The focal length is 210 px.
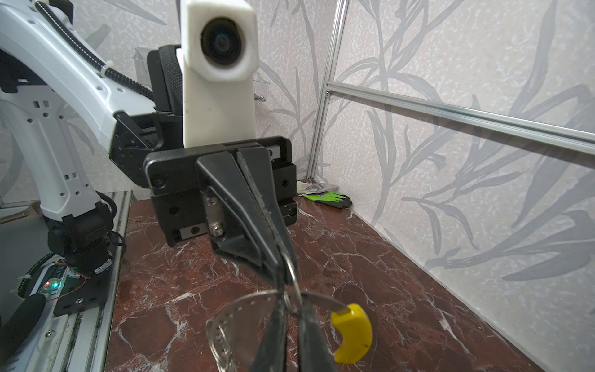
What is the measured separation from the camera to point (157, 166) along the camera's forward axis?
117mm

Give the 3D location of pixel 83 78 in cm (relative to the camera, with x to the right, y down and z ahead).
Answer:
(-21.7, -10.7, 21.9)

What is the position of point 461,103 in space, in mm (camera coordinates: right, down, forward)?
(418, -191, 508)

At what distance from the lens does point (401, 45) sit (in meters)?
0.616

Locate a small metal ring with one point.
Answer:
(293,275)

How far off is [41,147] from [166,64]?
296mm

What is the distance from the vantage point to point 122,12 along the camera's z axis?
531 mm

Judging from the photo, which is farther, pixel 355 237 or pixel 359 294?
pixel 355 237

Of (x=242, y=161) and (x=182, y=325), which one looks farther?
(x=182, y=325)

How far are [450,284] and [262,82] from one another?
78.3cm

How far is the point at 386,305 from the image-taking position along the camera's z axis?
1.557 feet

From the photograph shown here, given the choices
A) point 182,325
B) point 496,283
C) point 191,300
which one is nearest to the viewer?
point 182,325

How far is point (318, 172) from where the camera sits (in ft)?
3.326

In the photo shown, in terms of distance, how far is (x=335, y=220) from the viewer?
0.730m

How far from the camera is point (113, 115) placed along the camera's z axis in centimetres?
21.6

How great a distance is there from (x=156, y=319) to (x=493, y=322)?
2.408 feet

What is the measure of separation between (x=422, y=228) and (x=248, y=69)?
674 millimetres

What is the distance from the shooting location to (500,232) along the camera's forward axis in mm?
472
